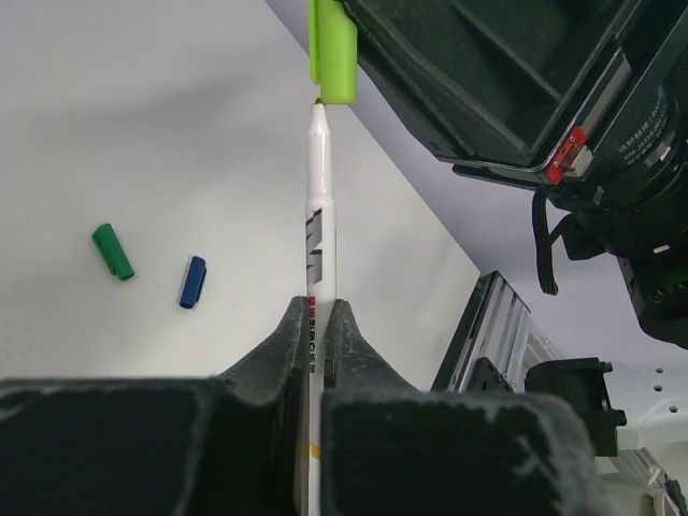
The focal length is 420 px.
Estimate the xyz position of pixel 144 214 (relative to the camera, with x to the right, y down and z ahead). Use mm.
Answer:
(-156, -37, 329)

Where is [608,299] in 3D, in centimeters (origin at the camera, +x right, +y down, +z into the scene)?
(40.5, 5.8, 63.4)

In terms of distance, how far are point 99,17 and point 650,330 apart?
503mm

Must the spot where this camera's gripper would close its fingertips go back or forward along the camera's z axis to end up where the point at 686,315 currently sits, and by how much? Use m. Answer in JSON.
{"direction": "forward", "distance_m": 0.067}

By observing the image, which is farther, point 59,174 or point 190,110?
point 190,110

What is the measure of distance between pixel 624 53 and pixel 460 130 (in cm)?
5.9

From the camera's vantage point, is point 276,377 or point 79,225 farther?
point 79,225

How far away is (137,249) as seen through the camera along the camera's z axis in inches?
12.29

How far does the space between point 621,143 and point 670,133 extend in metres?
0.025

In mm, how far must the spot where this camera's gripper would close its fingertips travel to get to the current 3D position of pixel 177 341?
198

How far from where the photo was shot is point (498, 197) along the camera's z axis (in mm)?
629

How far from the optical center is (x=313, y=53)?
0.128 m

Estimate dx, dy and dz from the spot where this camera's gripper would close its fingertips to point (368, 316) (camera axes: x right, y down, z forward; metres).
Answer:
(0.025, 0.040, 0.294)

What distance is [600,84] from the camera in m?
0.135

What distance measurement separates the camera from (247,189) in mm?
412

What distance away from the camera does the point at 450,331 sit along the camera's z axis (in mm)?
530

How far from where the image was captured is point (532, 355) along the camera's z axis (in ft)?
2.128

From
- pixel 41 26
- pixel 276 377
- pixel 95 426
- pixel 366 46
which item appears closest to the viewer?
pixel 95 426

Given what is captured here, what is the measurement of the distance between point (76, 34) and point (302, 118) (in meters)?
0.244

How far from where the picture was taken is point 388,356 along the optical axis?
1.431 feet

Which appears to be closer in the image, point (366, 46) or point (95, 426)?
point (95, 426)

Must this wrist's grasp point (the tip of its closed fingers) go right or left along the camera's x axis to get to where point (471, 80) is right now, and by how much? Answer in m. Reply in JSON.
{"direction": "right", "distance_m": 0.039}

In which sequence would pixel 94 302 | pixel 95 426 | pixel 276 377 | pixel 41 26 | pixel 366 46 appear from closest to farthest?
pixel 95 426 < pixel 276 377 < pixel 366 46 < pixel 94 302 < pixel 41 26

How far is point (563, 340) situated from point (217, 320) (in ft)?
1.987

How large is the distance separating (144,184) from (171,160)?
0.127 feet

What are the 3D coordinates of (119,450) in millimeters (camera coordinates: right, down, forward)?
(-17, 14, 31)

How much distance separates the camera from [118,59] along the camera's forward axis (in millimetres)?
380
